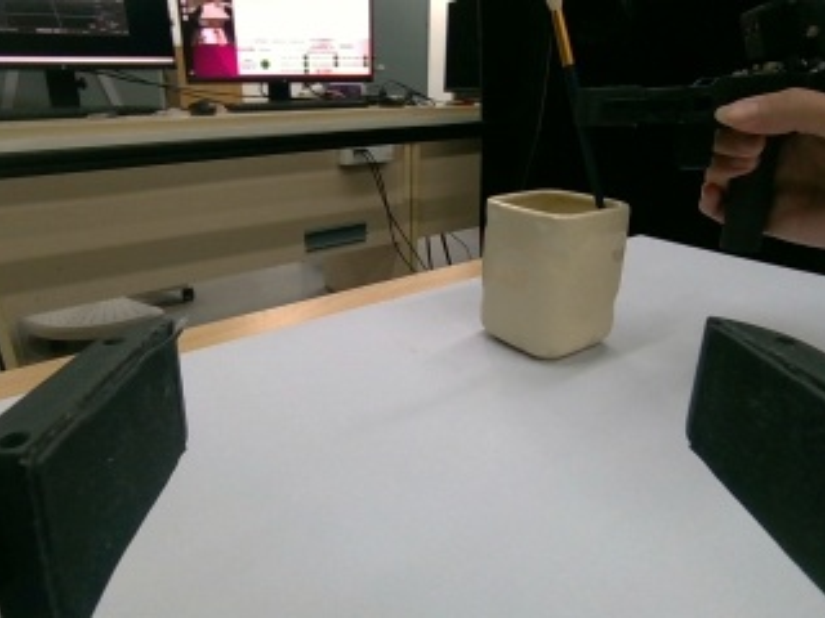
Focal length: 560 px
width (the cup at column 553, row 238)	9.7 centimetres
